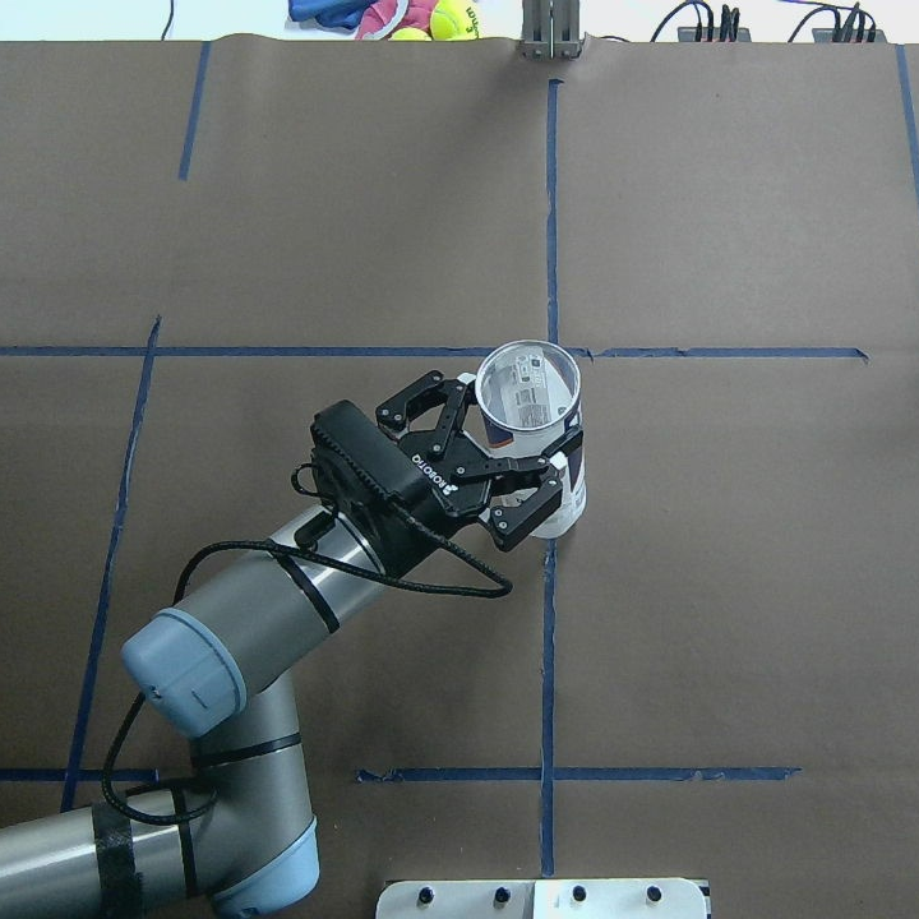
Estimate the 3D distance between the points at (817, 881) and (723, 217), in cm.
64.5
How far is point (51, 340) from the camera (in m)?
0.895
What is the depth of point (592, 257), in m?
0.940
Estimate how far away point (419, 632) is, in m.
0.797
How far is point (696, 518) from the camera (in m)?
0.838
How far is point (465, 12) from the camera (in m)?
1.113
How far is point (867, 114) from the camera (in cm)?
100.9
